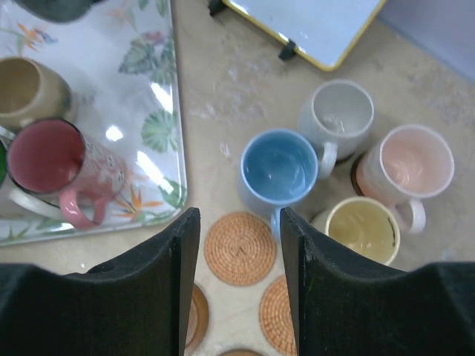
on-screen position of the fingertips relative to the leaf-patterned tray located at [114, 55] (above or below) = below
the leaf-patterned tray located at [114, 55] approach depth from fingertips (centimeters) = 37.6
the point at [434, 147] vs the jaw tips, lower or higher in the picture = higher
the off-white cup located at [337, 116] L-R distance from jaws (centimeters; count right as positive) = 13.5
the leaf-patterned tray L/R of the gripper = left
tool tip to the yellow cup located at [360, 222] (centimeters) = 28.1
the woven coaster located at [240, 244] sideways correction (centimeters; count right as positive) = -0.2
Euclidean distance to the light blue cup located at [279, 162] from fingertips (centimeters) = 28.4
